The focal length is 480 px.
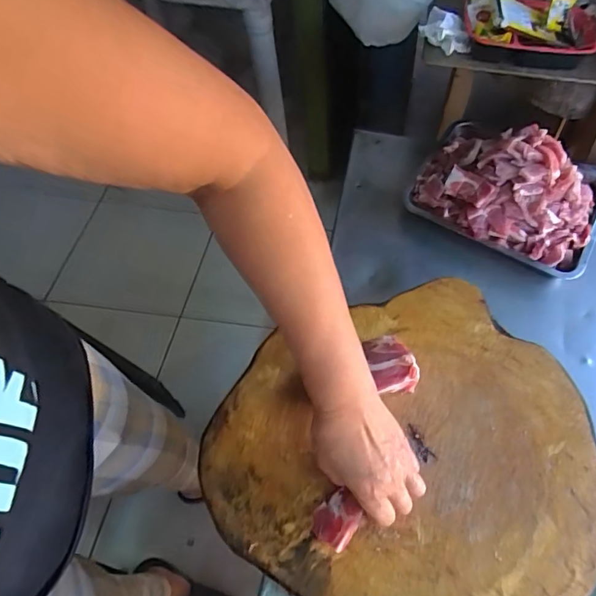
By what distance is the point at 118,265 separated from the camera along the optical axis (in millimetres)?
1731

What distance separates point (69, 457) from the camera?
1.465ft

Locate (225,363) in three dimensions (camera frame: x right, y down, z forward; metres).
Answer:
(-0.196, 0.195, 1.484)

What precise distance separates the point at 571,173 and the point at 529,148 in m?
0.076

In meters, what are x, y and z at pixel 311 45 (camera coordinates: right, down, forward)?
(0.046, -0.647, 1.275)

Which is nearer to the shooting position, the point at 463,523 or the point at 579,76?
the point at 463,523

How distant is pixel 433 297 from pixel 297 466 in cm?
26.3

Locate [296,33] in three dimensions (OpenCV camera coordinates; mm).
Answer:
(9, -689, 1302)

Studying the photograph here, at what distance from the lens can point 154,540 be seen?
1.177 metres

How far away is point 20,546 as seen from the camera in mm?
367

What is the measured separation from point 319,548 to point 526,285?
0.481m

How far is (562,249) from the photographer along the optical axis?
673 millimetres

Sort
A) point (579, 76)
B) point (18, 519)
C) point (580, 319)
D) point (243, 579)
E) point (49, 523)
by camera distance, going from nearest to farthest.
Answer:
1. point (18, 519)
2. point (49, 523)
3. point (580, 319)
4. point (579, 76)
5. point (243, 579)

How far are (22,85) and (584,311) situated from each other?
71.3cm

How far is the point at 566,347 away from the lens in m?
0.649

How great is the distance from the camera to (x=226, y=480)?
0.503 metres

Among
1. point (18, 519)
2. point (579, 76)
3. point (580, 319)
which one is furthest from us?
point (579, 76)

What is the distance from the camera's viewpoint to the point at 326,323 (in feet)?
1.299

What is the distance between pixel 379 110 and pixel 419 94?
15.0 cm

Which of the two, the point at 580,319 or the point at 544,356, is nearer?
the point at 544,356

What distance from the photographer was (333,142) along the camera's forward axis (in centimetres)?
144.6

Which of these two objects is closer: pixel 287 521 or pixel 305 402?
pixel 287 521

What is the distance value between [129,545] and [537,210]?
1.119m
